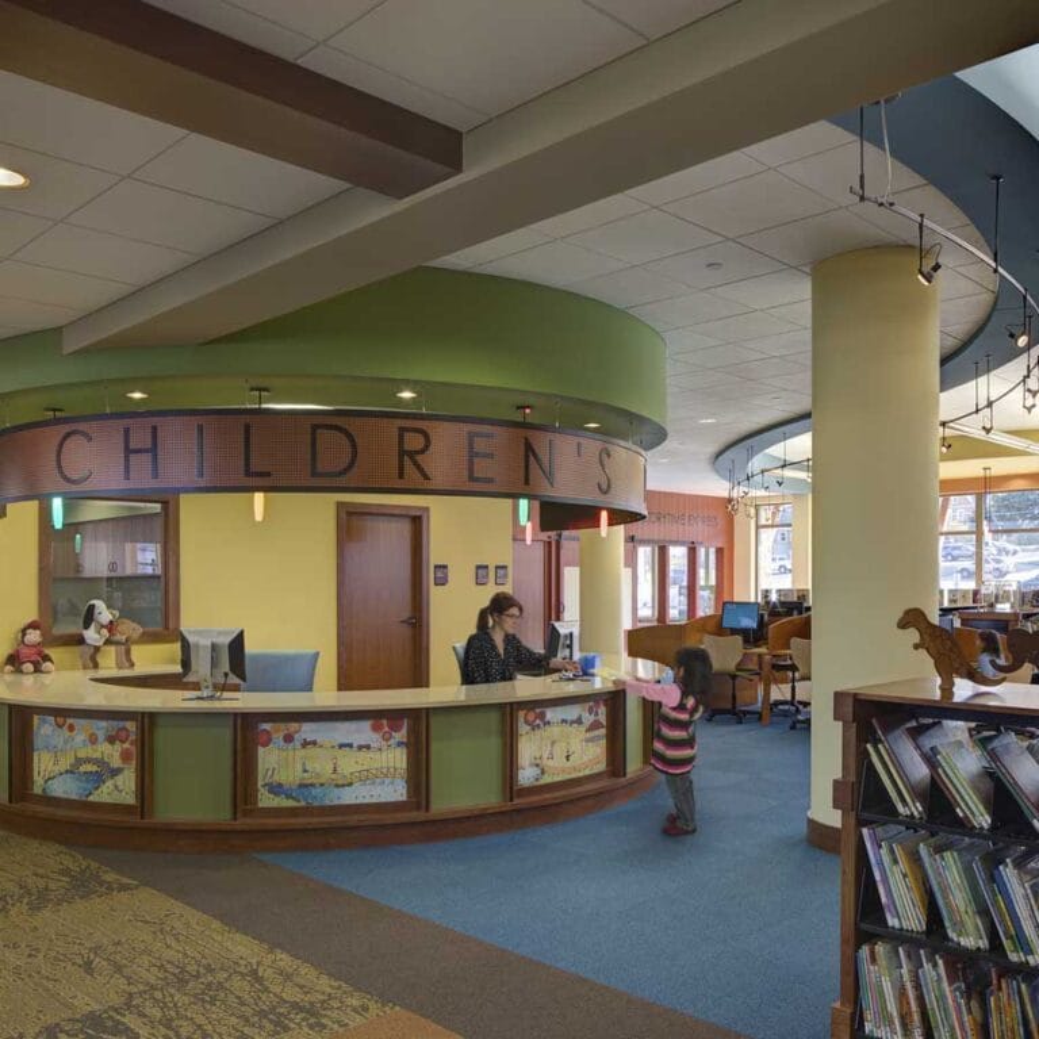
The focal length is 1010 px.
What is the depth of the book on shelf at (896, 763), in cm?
322.7
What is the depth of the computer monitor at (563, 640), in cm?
747.7
